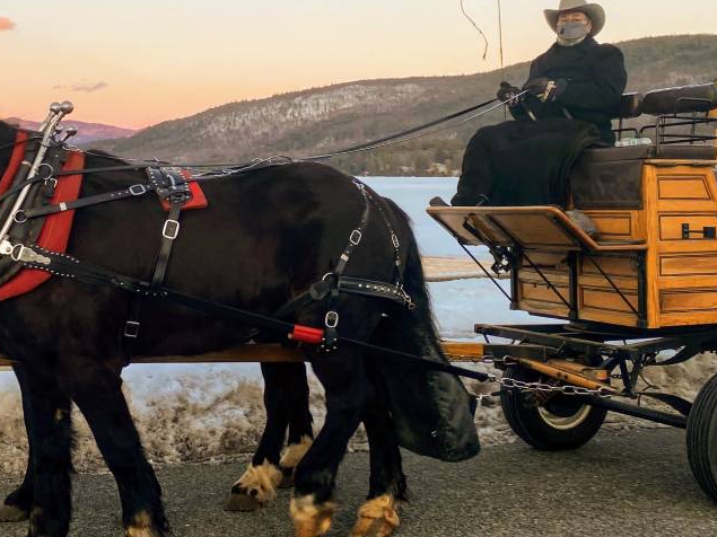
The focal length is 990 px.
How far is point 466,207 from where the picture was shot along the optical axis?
5302mm

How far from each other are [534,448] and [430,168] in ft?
167

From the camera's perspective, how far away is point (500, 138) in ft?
17.5

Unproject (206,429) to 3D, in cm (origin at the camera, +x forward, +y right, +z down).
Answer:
(593, -92, 97)

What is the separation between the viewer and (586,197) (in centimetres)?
527

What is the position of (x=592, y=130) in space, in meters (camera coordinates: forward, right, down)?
(5.32, 1.22, -0.73)

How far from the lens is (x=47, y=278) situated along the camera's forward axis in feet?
12.7

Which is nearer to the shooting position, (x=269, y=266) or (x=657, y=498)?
(x=269, y=266)

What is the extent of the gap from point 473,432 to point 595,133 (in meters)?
1.75

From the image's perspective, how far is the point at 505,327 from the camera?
5.87 metres

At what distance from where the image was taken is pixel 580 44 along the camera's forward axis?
5.54 metres

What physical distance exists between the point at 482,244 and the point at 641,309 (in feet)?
3.49

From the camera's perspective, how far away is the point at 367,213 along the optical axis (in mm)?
4564

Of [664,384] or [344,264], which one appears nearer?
[344,264]

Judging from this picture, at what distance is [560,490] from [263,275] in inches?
81.7

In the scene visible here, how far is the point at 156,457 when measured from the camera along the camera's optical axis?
18.7ft

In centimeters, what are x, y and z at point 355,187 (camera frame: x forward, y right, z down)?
(463, -2, -38)

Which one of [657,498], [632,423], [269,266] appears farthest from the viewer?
[632,423]

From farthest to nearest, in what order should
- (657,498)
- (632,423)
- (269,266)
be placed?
1. (632,423)
2. (657,498)
3. (269,266)

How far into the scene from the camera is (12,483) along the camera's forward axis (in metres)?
5.14

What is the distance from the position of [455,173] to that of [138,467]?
4569cm

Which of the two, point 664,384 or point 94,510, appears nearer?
point 94,510

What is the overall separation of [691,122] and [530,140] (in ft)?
2.59
